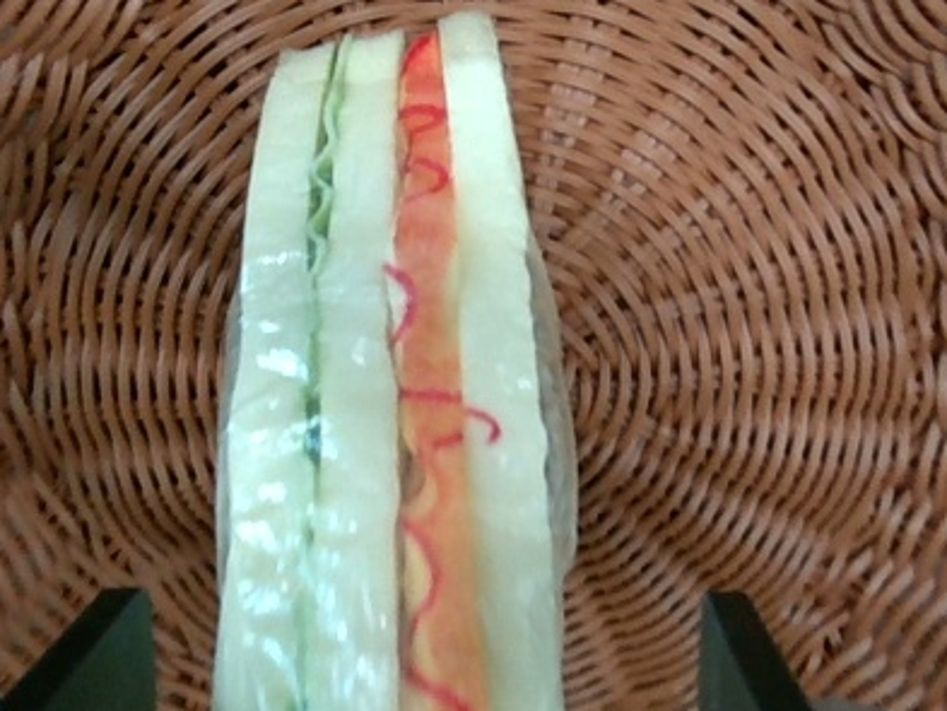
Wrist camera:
**The basket at x=883, y=268: which way does the sandwich at x=396, y=466 have to move to get there, right or left?
[a] left
[b] right**
[b]

**Okay, so there's the basket at x=883, y=268. Is the sandwich at x=396, y=466 farther from the camera than that, or closer?
[a] farther
[b] closer**
[b]

**For the sandwich at x=396, y=466 to reach the basket at x=883, y=268, which vertical direction in the image does it need to move?
[a] up
[b] down**
[a]

